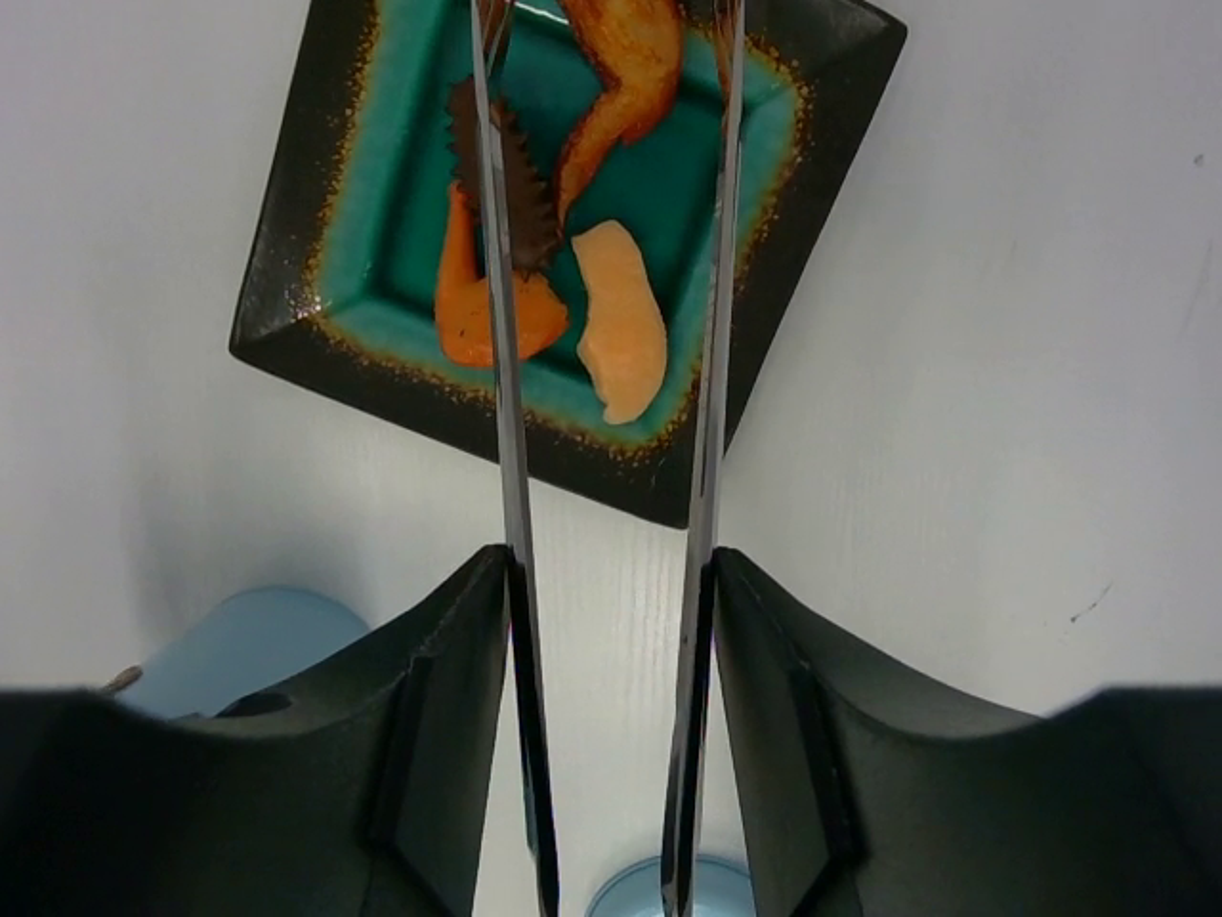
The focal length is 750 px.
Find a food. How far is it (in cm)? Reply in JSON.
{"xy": [621, 348], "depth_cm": 29.7}
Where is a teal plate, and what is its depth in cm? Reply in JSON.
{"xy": [340, 272], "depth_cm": 30.3}
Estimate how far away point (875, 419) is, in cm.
32.1
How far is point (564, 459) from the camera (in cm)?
31.1
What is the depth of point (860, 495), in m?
0.329
